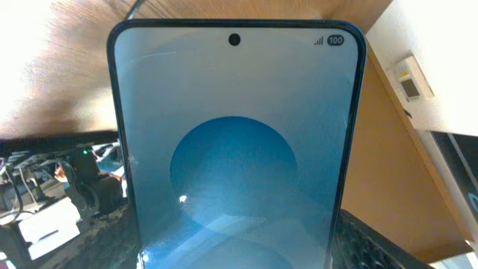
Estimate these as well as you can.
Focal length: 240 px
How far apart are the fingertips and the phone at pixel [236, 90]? 0.052 m
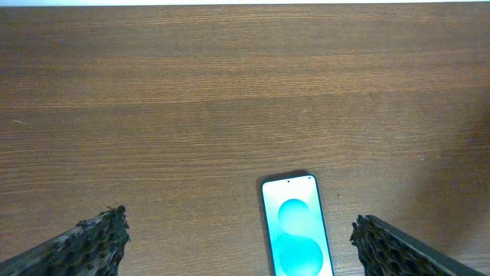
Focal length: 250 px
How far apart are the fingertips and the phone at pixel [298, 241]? 0.253 m
